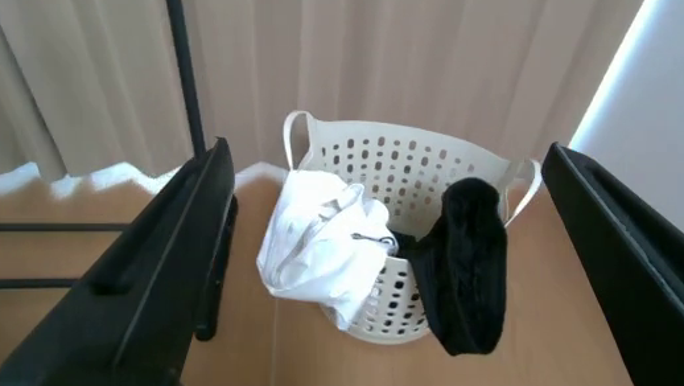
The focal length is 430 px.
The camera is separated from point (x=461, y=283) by 0.59 m.
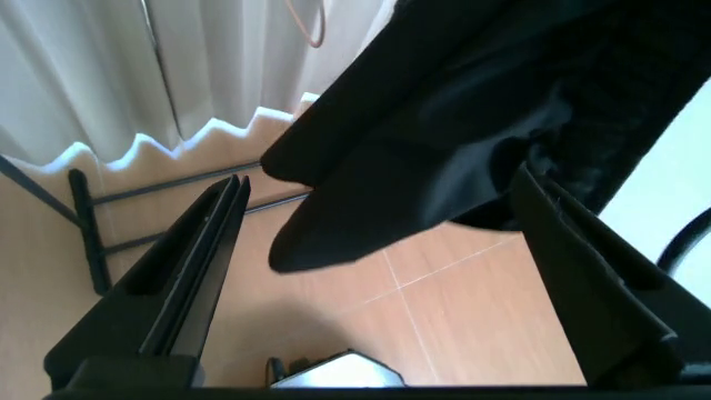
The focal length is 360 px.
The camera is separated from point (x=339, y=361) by 0.96 m.
